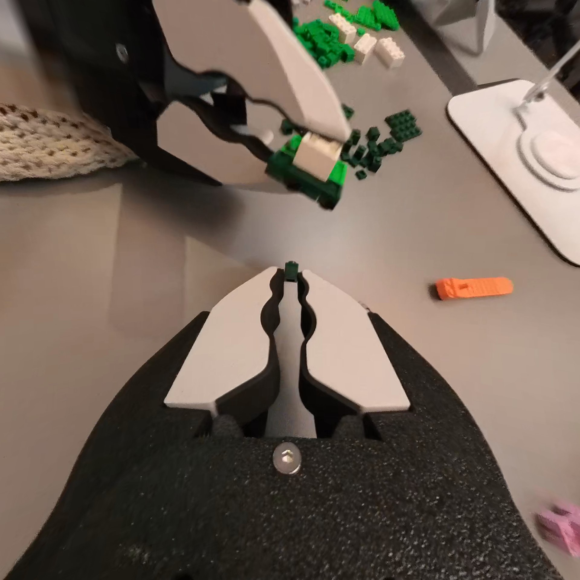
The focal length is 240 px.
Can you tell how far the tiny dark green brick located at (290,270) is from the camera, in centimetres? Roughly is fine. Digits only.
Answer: 14
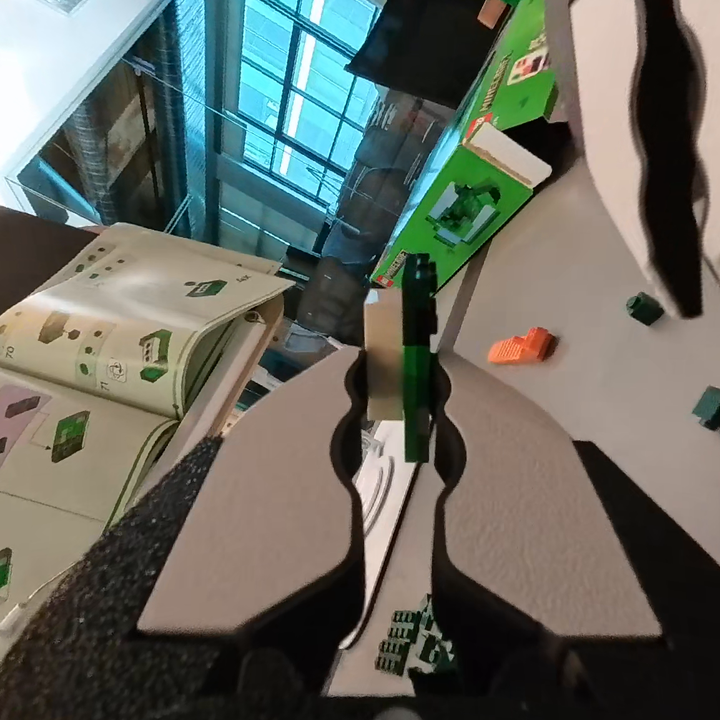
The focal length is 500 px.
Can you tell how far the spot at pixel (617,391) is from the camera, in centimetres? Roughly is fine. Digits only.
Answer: 19
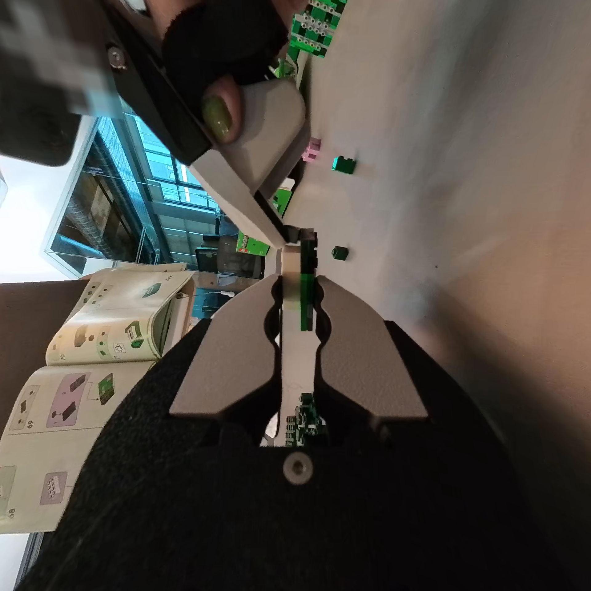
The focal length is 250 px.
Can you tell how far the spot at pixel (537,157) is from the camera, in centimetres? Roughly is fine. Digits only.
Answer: 8
